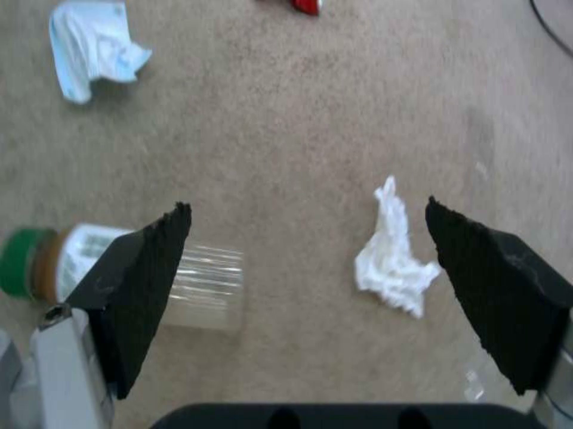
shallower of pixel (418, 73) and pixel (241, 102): Pixel (241, 102).
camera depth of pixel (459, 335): 12.5 in.
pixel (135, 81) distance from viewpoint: 13.7 in.
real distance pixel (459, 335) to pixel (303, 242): 7.3 in.
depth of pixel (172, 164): 12.4 in.
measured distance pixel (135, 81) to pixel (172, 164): 4.0 in.
